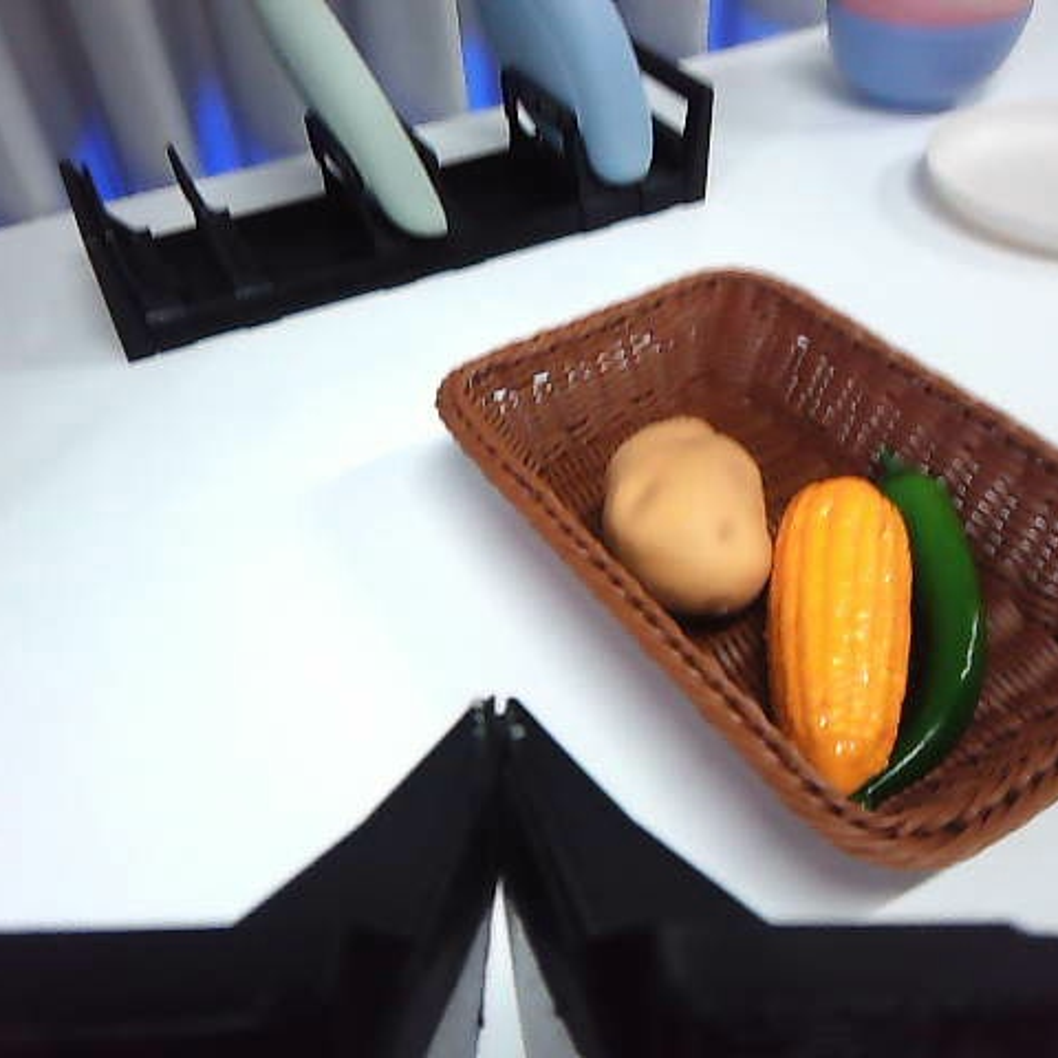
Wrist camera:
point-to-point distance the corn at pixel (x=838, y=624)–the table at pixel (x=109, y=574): 329 mm
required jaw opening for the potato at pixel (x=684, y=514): 64 mm
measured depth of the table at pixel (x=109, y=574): 477 mm
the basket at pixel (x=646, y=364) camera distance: 510 mm
